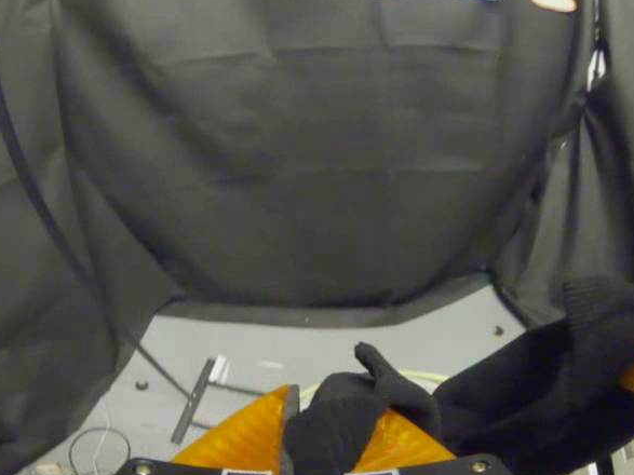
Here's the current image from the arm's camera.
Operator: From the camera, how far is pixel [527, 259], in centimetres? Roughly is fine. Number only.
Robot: 100
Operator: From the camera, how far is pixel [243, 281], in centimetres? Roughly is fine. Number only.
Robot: 109
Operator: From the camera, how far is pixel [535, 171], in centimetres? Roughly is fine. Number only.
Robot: 93
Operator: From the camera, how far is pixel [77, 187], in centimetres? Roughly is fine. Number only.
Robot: 82
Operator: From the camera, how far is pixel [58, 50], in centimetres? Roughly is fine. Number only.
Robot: 64
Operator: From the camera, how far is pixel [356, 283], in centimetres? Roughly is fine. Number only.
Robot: 108
